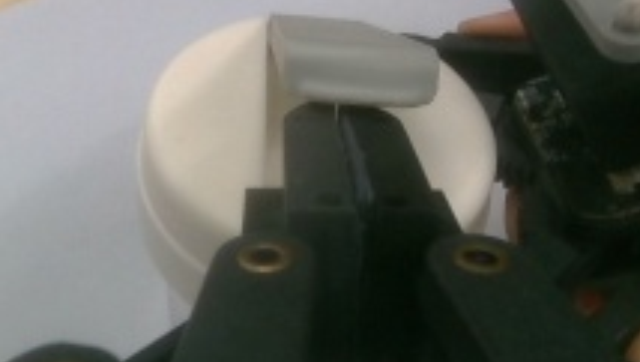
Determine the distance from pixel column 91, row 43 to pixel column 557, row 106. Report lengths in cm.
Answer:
Best guess: 24.8 cm.
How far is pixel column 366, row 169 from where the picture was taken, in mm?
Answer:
It's 92 mm away.
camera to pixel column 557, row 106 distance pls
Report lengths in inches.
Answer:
About 6.5 in.
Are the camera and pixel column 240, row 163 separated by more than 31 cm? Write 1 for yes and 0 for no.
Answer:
0
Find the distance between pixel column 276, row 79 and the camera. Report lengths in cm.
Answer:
About 14.4 cm.
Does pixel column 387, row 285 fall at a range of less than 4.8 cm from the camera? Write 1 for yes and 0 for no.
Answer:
0
